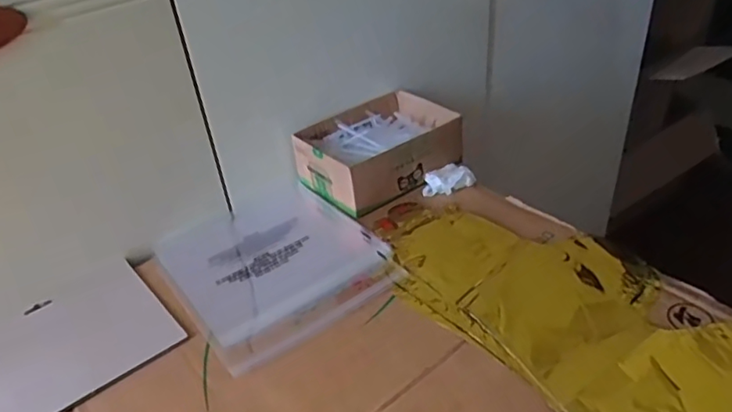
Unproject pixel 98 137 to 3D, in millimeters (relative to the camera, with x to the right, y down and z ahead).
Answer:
(-338, -87, 721)

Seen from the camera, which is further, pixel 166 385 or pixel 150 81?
pixel 150 81

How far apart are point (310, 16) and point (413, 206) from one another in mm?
325

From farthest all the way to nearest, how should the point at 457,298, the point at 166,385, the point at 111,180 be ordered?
the point at 111,180
the point at 457,298
the point at 166,385

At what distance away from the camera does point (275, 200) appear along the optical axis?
74.3 cm

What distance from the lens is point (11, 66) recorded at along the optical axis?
0.66 meters

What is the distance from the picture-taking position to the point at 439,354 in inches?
19.70

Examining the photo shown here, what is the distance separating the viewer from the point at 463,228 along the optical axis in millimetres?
641

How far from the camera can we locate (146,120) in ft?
2.43

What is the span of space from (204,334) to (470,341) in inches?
9.95

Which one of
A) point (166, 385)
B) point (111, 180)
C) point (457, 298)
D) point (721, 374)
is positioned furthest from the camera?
point (111, 180)

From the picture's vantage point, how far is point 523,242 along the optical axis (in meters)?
0.61

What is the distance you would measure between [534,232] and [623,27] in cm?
82.4

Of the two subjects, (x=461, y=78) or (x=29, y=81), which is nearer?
(x=29, y=81)

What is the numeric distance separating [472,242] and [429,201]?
98 millimetres

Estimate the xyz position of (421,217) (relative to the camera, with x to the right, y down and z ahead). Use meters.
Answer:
(0.066, 0.013, 0.670)

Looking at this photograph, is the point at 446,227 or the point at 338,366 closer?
the point at 338,366

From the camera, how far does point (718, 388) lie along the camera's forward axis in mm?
450

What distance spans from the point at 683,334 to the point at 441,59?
0.55 meters

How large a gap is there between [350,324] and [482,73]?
542 millimetres

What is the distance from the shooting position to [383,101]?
31.62 inches

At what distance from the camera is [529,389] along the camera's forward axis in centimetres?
46.9

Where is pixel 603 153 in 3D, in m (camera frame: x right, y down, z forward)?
(0.596, -0.131, 1.431)
